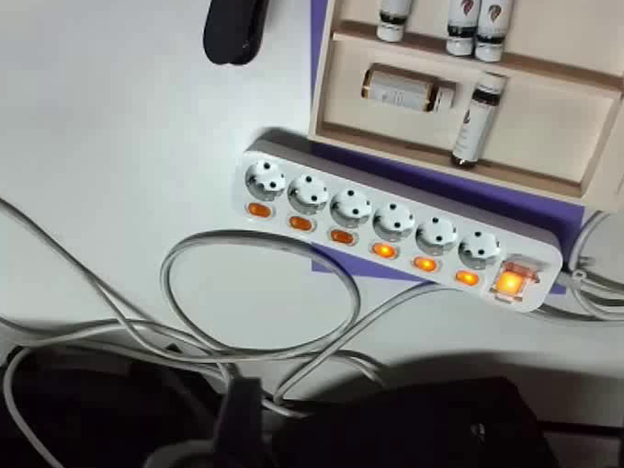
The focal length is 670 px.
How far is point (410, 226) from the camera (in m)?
0.641
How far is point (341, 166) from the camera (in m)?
0.634
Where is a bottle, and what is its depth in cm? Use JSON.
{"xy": [489, 86], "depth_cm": 57.7}
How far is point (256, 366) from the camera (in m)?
0.800
